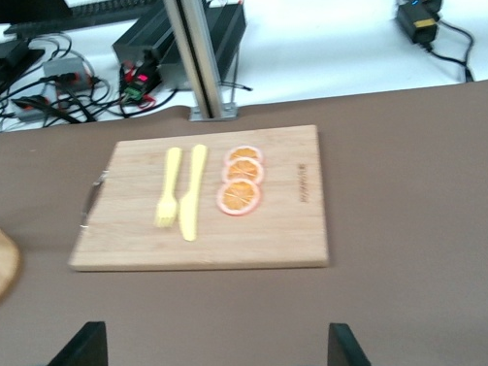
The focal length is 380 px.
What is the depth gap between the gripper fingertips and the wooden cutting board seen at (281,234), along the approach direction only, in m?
0.298 m
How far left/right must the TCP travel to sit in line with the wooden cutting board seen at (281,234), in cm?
6.0 cm to the right
